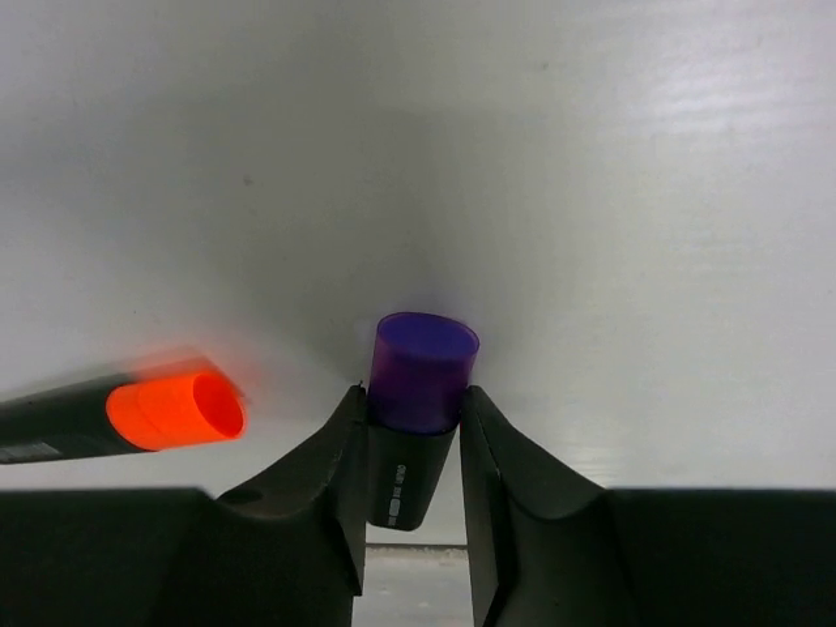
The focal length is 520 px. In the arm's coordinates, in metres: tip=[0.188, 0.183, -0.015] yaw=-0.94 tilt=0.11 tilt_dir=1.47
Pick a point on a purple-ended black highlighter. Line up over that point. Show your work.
Purple-ended black highlighter: pixel (425, 352)
Spot straight below the gripper: (417, 394)
Gap right in the image ~ 0.003 m
Gap up in the image ~ 0.028 m
Image right, in the arm's axes = (cos(yaw), sin(yaw)) = (cos(-0.94), sin(-0.94)) = (0.590, -0.808)
Image up, in the arm's axes = (-sin(yaw), cos(yaw)) = (0.808, 0.590)
Move = gap right * image right + gap up * image up = 0.003 * (0.590, -0.808) + 0.028 * (0.808, 0.590) = (0.024, 0.014) m
Goal = tip + move = (0.188, 0.183) + (0.024, 0.014) = (0.212, 0.197) m
Length of the move = sqrt(0.024**2 + 0.014**2) = 0.028 m
Lined up before moving (within 0.02 m)? 0.028 >= 0.02, so no
